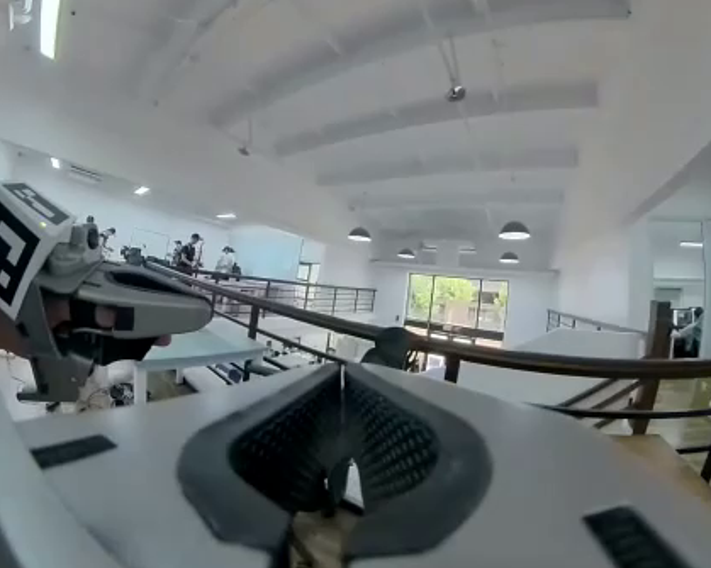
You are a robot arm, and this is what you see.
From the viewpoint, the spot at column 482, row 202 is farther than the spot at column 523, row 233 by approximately 159 cm.
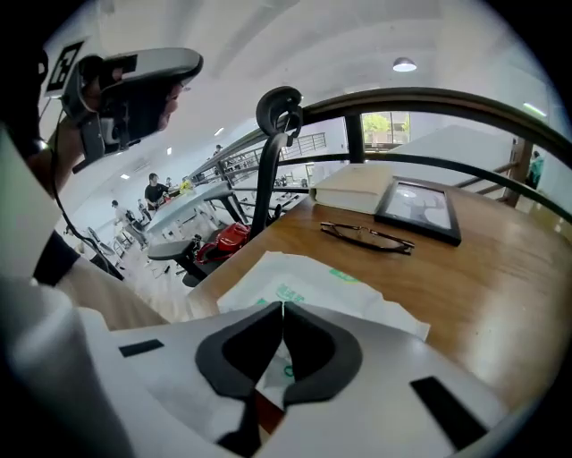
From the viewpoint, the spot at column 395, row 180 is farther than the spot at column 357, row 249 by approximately 12 cm.
